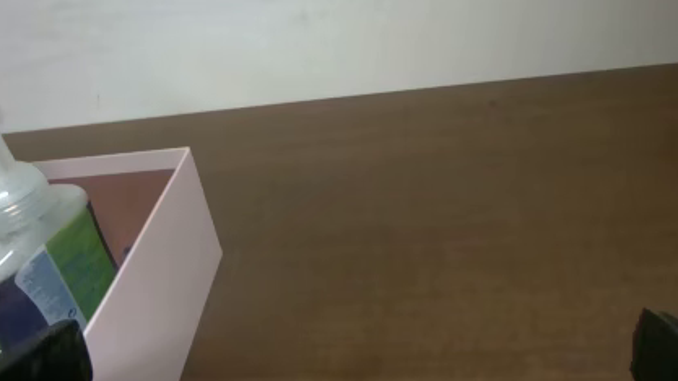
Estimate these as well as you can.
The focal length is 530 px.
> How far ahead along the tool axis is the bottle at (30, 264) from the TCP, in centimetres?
The bottle at (30, 264): 14 cm.
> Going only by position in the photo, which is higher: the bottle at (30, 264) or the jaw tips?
The bottle at (30, 264) is higher in the photo.
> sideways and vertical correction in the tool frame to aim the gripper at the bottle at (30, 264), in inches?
Shift 6 in left and 3 in down.
